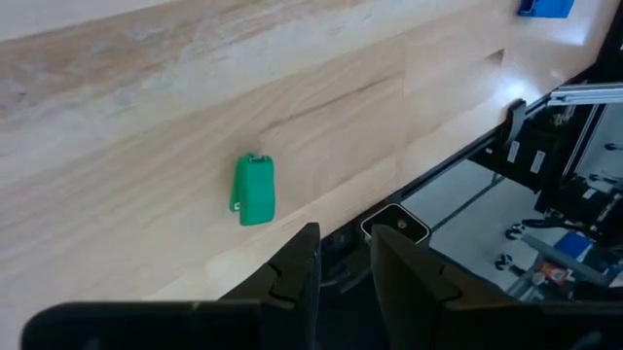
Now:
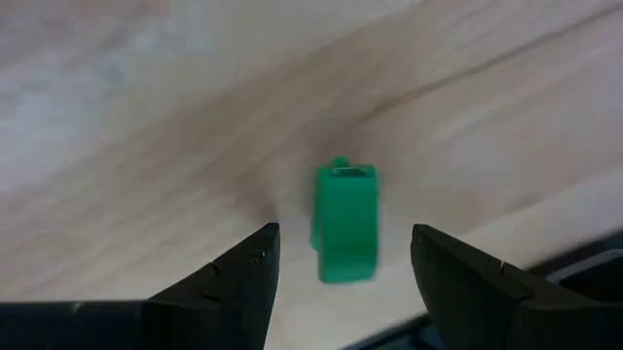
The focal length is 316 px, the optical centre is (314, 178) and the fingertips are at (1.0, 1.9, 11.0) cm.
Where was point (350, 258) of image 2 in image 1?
[260, 210]
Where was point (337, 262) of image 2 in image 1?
[252, 213]
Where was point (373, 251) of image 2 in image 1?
[273, 206]
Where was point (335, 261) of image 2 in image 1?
[251, 212]
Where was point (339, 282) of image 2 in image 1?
[251, 224]
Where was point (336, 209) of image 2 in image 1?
[252, 182]
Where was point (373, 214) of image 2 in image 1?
[272, 184]
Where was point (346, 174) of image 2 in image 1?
[256, 161]
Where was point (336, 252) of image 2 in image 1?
[252, 207]
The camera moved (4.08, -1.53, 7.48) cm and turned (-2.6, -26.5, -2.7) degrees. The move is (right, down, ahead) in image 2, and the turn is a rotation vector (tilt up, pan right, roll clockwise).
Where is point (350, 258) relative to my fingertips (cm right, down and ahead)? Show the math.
Same point in image 1: (260, 210)
Lens distortion: small
Corrected for the turn = (260, 210) rotated by (2.6, 26.5, 2.7) degrees = (408, 197)
Shift in y = 197 − 258 = -61 px
Pixels from centre = 197 − 178 = 19 px
Depth = (focal length × move down − pixels from centre × move ahead) / shift = (316 × (-1.53) − 19 × 7.48) / (-61) = (-483.48 − 142.12) / (-61) = -625.6 / (-61) = 10.3 cm
Right of the camera = (x − centre x) × depth / focal length = (350 − 314) × 10.3 / 316 = 1.2 cm
Down from the camera = (y − centre y) × depth / focal length = (258 − 178) × 10.3 / 316 = 2.6 cm
From the fingertips = (right, down, depth) − fingertips = (1.2, 2.6, 10.3) − (1.0, 1.9, 11.0) = (0.2, 0.7, -0.7) cm
If I closed now, would that point be between the fingertips? yes
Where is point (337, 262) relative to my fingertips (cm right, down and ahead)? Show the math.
Same point in image 1: (252, 213)
Lens distortion: small
Corrected for the turn = (252, 213) rotated by (2.6, 26.5, 2.7) degrees = (400, 199)
Shift in x = 400 − 337 = 63 px
Pixels from centre = 400 − 314 = 86 px
Depth = (focal length × move right − pixels from centre × move ahead) / shift = (316 × 4.08 − 86 × 7.48) / 63 = (1289.28 − 643.28) / 63 = 646 / 63 = 10.3 cm
Right of the camera = (x − centre x) × depth / focal length = (337 − 314) × 10.3 / 316 = 0.7 cm
Down from the camera = (y − centre y) × depth / focal length = (262 − 178) × 10.3 / 316 = 2.7 cm
From the fingertips = (right, down, depth) − fingertips = (0.7, 2.7, 10.3) − (1.0, 1.9, 11.0) = (-0.3, 0.8, -0.7) cm
If I closed now, would that point be between the fingertips? yes
